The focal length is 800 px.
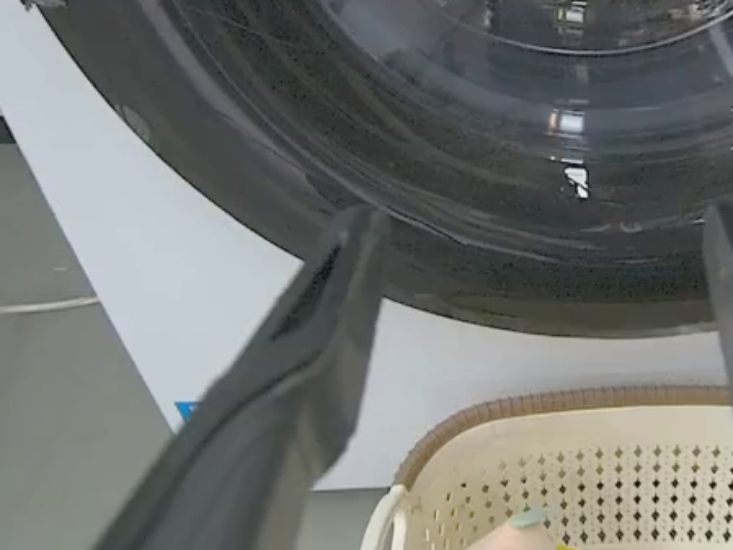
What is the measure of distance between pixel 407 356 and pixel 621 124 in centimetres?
20.5

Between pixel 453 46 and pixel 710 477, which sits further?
pixel 710 477

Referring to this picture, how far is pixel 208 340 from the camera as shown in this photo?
530 millimetres

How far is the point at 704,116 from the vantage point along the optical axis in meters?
0.37

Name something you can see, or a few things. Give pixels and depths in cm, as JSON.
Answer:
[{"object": "door", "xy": [544, 216], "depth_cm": 38.4}]

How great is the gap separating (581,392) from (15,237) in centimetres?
76.4

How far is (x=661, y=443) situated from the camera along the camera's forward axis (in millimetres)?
501

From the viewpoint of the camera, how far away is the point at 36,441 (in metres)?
0.79

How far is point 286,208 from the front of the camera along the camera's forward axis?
0.40 metres

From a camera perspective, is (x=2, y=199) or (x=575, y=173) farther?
(x=2, y=199)

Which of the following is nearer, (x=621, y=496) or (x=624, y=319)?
(x=624, y=319)

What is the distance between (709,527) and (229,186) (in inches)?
15.53

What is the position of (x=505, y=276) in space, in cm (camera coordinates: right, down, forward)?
(6.8, 0.2, 40.1)

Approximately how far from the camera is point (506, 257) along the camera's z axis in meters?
0.40

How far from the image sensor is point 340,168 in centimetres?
38.3

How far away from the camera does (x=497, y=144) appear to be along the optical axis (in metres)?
0.39

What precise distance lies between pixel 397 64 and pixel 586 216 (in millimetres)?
119

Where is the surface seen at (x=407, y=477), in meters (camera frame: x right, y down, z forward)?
(0.025, 0.116, 0.479)
